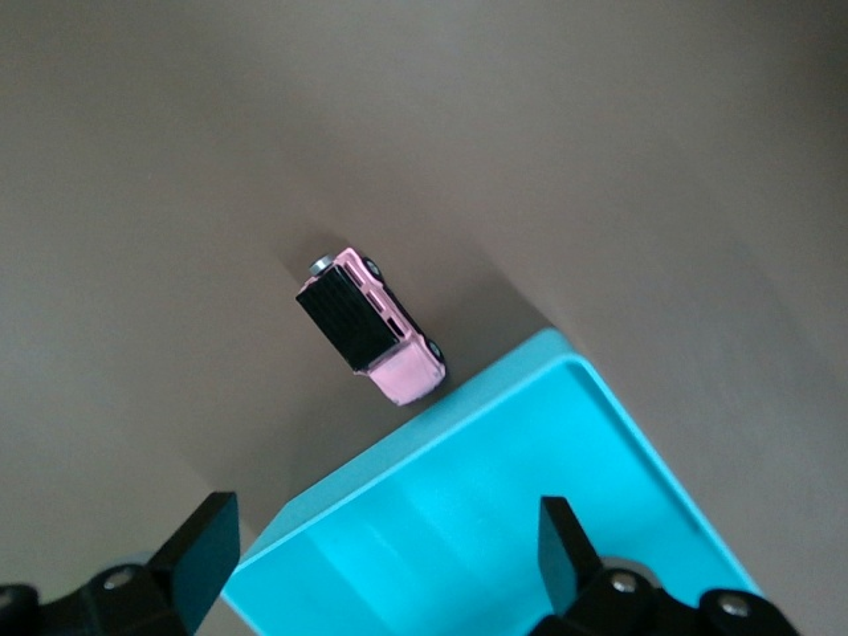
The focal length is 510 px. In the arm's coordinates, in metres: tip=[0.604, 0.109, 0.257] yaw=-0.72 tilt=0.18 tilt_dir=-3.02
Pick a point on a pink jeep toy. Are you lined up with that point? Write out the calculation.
Pink jeep toy: pixel (346, 297)
Spot straight below the gripper: (447, 318)
Error right in the picture ≈ -0.069 m
Error up in the picture ≈ 0.025 m
Picture right, in the arm's axes = (cos(yaw), sin(yaw)) = (cos(-0.72), sin(-0.72)) = (0.752, -0.659)
Picture up, in the arm's axes = (-sin(yaw), cos(yaw)) = (0.659, 0.752)
Move = error right × picture right + error up × picture up = -0.069 × (0.752, -0.659) + 0.025 × (0.659, 0.752) = (-0.035, 0.064) m
Target = tip + move = (0.604, 0.109) + (-0.035, 0.064) = (0.569, 0.173) m
Length of the move = √((-0.035)² + 0.064²) = 0.073 m
Lined up (within 0.02 m)? 0.073 ≥ 0.02, so no
